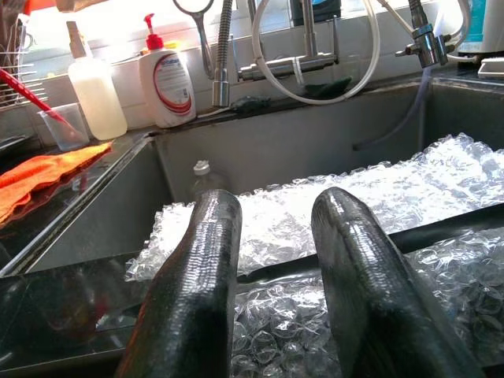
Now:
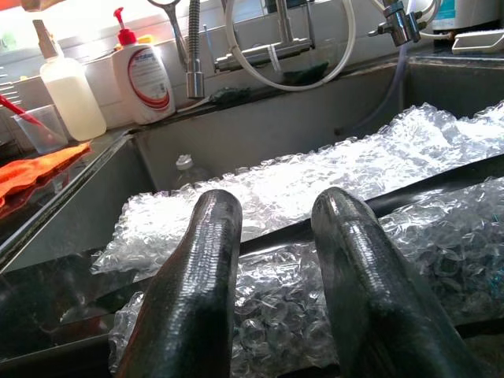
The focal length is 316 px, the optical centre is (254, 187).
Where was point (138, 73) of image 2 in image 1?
[163, 78]
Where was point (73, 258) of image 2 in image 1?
[103, 263]
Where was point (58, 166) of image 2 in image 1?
[81, 165]
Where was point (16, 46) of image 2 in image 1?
[47, 45]
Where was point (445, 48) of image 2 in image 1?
[469, 71]
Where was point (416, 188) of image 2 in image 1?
[456, 222]
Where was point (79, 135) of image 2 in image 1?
[101, 135]
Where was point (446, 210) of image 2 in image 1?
[488, 247]
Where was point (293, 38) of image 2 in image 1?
[317, 53]
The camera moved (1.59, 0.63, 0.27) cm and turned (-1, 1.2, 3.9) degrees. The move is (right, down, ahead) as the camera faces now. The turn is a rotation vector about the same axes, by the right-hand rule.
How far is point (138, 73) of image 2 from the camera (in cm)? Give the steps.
Same point in image 1: (163, 78)
Lens distortion: small
Corrected for the turn = (163, 78) rotated by (1, -1.2, -3.9) degrees = (148, 78)
Shift in x = 148 - 138 = 10 px
Pixels from centre = 148 - 254 = -106 px
Depth = (focal length * move right - pixels from centre * move ahead) / shift = (316 * 1.59 - (-106) * 0.27) / 10 = (502.44 - (-28.62)) / 10 = 531.06 / 10 = 53.1 cm
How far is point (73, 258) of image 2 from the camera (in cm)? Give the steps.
Same point in image 1: (103, 263)
Lens distortion: small
Corrected for the turn = (103, 263) rotated by (1, -1.2, -3.9) degrees = (101, 268)
Shift in x = 101 - 73 = 28 px
Pixels from centre = 101 - 254 = -153 px
Depth = (focal length * move right - pixels from centre * move ahead) / shift = (316 * 1.59 - (-153) * 0.27) / 28 = (502.44 - (-41.31)) / 28 = 543.75 / 28 = 19.4 cm
